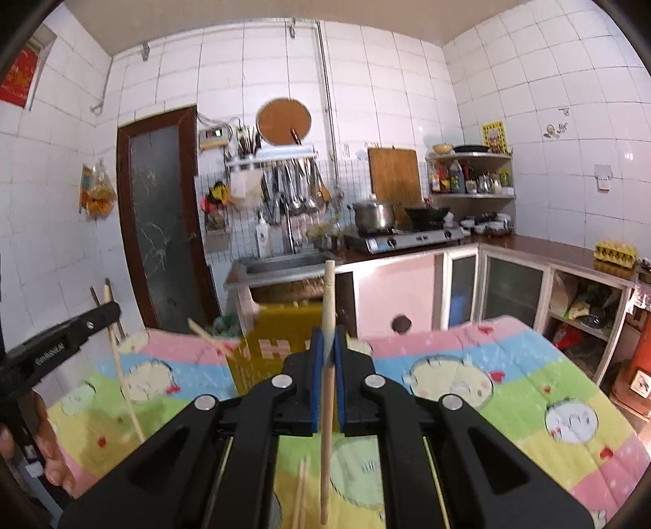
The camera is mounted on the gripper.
Q: What depth would a depth sensor at the camera report for the point at (288, 392)?
A: The range from the camera to the point at (288, 392) is 74 millimeters.
Q: distance from camera to the point at (202, 239)?
A: The point at (202, 239) has a depth from the camera of 1514 millimeters.
Q: If I drew a straight line from the basket at (281, 338) to the point at (430, 156), how long would it be?
A: Between the basket at (281, 338) and the point at (430, 156), the distance is 1997 millimeters.
Q: Who's closer to the camera, the point at (299, 449) or the point at (188, 388)?
A: For the point at (299, 449) versus the point at (188, 388), closer to the camera is the point at (299, 449).
Q: In terms of depth, which comes first from the camera: the point at (430, 156) or the basket at (281, 338)?
A: In the depth comparison of the point at (430, 156) and the basket at (281, 338), the closer one is the basket at (281, 338).
Q: How far from the camera would you say the point at (307, 284) is?
A: The z-distance from the camera to the point at (307, 284) is 1233 millimeters.
Q: I'm wondering how far the point at (288, 392) is from the point at (299, 449).
A: The distance separating the point at (299, 449) and the point at (288, 392) is roughly 279 millimeters.
